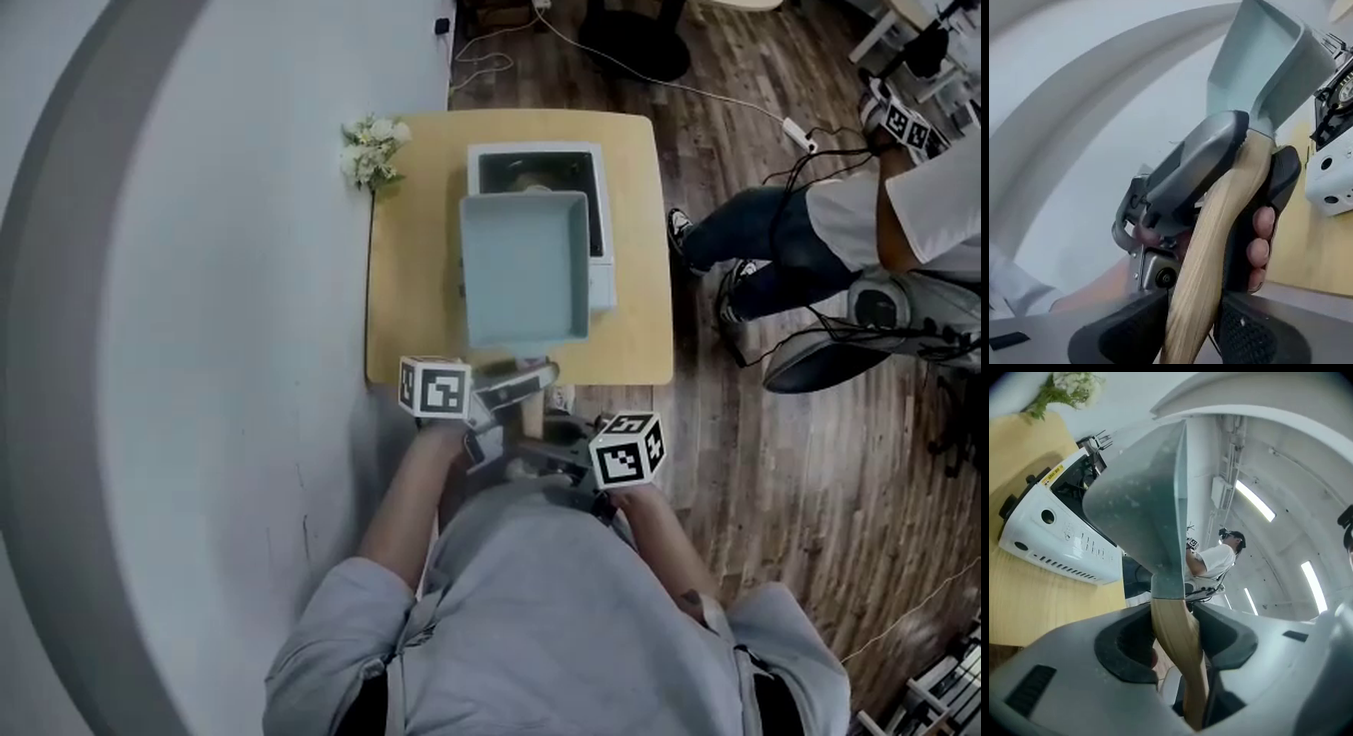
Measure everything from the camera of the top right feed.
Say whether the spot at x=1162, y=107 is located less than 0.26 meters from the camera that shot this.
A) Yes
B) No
B
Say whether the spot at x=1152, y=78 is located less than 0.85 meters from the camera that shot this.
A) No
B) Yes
B
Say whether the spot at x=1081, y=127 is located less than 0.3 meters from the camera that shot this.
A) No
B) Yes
A
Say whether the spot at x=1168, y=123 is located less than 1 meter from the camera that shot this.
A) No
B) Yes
B
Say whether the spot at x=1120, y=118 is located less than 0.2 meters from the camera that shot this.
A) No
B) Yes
A
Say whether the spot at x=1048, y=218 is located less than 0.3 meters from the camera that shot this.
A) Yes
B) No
B
